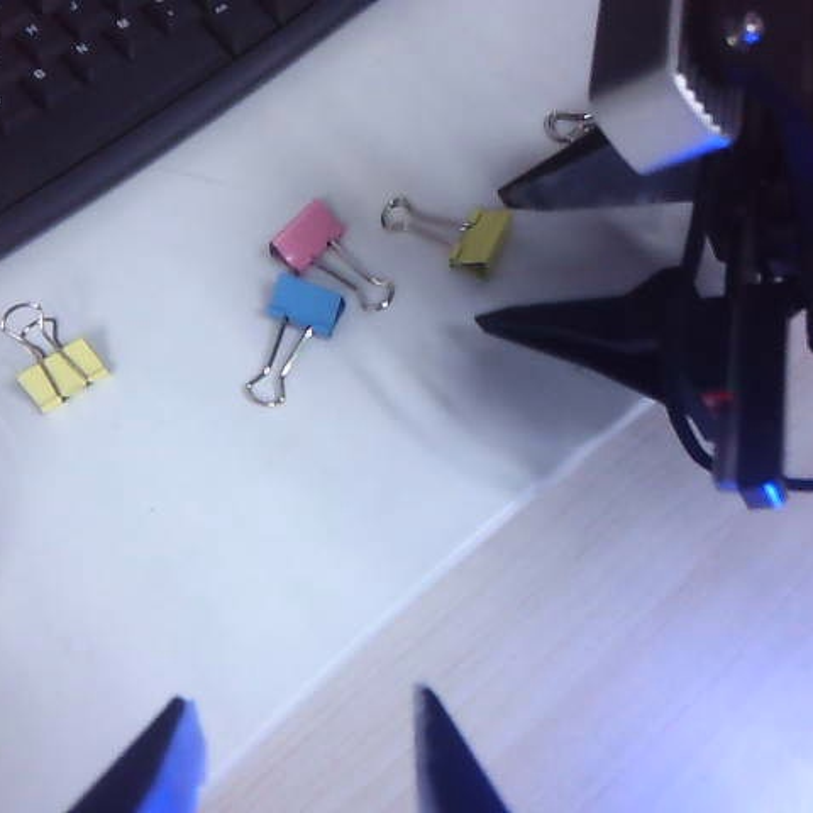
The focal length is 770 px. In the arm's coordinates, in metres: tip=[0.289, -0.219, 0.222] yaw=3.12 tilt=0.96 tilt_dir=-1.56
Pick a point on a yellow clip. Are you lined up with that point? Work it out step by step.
Yellow clip: pixel (478, 239)
Spot straight below the gripper: (377, 763)
Error right in the image: about 0.037 m
Error up in the image: about 0.179 m
Image right, in the arm's axes = (cos(yaw), sin(yaw)) = (cos(3.12), sin(3.12)) = (-1.000, 0.022)
Image up, in the arm's axes = (-sin(yaw), cos(yaw)) = (-0.022, -1.000)
Move = error right * image right + error up * image up = 0.037 * (-1.000, 0.022) + 0.179 * (-0.022, -1.000) = (-0.041, -0.178) m
Goal = tip + move = (0.289, -0.219) + (-0.041, -0.178) = (0.248, -0.397) m
Distance to move = sqrt((-0.041)^2 + (-0.178)^2) = 0.183 m
Lined up (within 0.02 m)? 0.183 >= 0.02, so no
